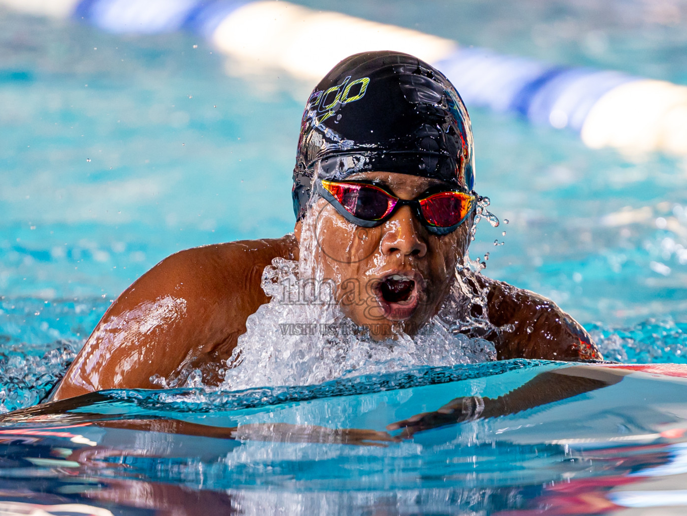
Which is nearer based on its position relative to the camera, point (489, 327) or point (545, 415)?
point (545, 415)

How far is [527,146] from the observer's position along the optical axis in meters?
12.6

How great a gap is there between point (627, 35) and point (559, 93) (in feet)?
12.9

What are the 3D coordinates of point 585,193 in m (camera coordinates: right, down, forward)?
(1.71, -0.46, 11.04)

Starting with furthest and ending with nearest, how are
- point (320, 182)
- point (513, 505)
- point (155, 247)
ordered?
1. point (155, 247)
2. point (320, 182)
3. point (513, 505)

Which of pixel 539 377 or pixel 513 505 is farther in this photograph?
pixel 539 377

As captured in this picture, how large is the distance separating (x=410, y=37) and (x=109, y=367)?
472 inches

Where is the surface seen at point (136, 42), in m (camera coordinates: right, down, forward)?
(-1.98, -2.06, 14.99)

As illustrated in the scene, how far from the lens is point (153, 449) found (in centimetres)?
250

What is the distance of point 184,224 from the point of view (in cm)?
957

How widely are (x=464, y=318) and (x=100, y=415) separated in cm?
165

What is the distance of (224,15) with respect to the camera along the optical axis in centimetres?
1587

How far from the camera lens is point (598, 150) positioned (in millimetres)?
12467

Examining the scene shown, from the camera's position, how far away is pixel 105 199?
992cm

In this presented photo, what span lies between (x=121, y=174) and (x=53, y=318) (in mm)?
4196

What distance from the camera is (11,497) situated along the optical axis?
89.3 inches

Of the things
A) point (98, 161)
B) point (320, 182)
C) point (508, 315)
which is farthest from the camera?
point (98, 161)

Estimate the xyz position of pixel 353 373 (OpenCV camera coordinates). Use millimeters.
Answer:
(24, 277, 3769)

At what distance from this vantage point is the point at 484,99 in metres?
13.6

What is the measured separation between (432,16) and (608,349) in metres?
11.7

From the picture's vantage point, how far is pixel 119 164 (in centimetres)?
1092

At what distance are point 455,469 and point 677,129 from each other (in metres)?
10.4

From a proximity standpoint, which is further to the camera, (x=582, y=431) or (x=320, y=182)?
(x=320, y=182)
